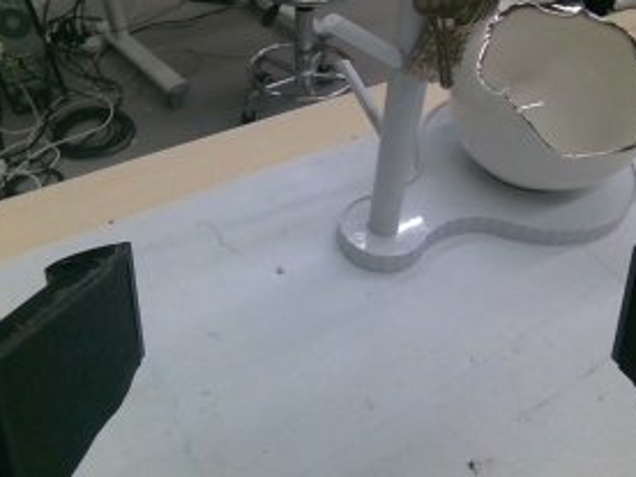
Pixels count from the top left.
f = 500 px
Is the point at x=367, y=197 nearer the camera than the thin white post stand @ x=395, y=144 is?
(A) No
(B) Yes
A
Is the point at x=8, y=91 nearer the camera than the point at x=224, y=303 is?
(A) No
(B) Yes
A
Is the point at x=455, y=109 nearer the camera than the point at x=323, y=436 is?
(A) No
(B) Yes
A
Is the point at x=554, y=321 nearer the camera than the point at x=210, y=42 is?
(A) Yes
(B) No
A
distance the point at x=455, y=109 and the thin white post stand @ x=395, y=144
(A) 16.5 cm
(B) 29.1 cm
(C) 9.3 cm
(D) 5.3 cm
C
